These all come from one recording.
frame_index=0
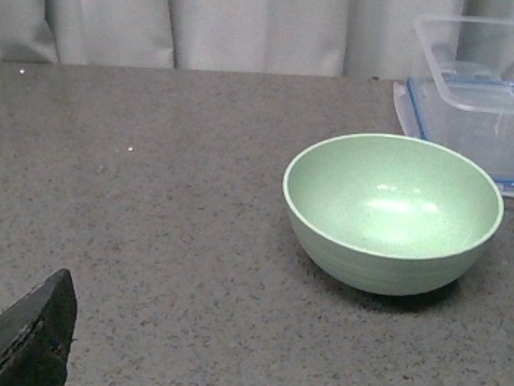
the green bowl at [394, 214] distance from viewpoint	42.7 cm
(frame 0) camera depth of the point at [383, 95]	62.9 cm
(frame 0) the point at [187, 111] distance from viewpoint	59.7 cm
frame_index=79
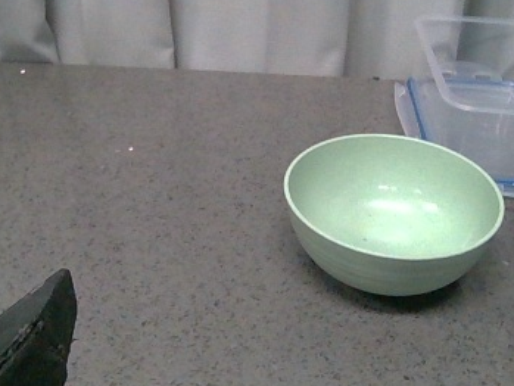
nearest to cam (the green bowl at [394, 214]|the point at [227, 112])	the green bowl at [394, 214]
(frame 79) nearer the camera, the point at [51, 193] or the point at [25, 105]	the point at [51, 193]
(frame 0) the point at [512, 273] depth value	39.6 cm
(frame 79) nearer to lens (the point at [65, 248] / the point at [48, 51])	the point at [65, 248]
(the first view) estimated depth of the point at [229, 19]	63.9 cm
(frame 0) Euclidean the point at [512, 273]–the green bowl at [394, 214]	8.8 cm
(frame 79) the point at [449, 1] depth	61.5 cm
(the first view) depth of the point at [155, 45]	66.5 cm
